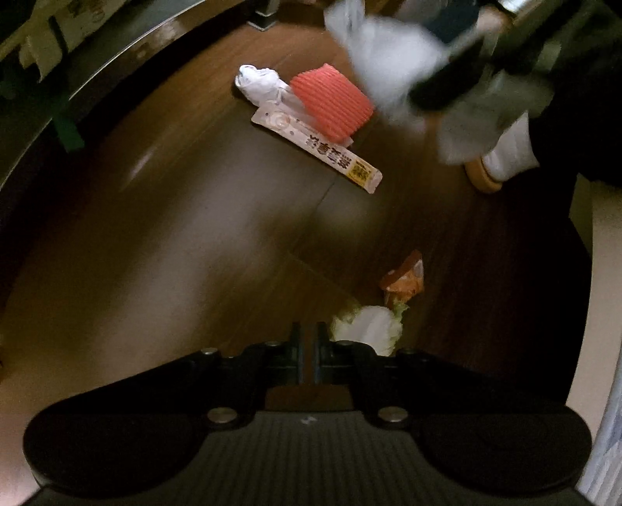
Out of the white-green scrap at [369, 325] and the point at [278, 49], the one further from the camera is the point at [278, 49].
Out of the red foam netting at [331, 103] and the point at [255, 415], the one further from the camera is the red foam netting at [331, 103].
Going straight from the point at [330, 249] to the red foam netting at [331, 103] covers 6.4 inches.
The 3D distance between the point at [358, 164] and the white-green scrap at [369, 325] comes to 6.9 inches.
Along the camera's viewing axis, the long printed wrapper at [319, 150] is 11.9 inches out.
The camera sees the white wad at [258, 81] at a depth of 10.7 inches.
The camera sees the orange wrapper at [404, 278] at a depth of 11.2 inches.
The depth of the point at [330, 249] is 11.7 inches.
